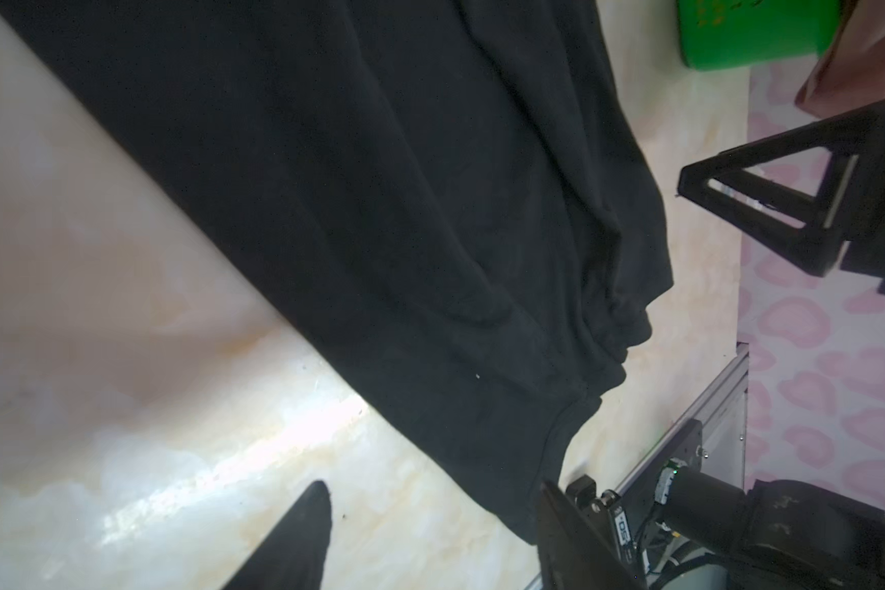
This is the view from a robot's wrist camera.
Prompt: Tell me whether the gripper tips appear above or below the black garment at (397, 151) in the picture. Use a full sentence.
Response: In the picture, the gripper tips are below the black garment at (397, 151).

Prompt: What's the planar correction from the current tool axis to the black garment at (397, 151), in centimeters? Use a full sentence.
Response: The sideways and vertical offset from the gripper's axis to the black garment at (397, 151) is 1.3 centimeters left and 7.6 centimeters up.

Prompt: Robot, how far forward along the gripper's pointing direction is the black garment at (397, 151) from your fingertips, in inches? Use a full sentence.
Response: The forward offset of the black garment at (397, 151) from the gripper's fingertips along the tool axis is 4.1 inches.

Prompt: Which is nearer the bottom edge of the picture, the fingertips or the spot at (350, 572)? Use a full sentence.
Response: The spot at (350, 572) is closer to the bottom edge than the fingertips.

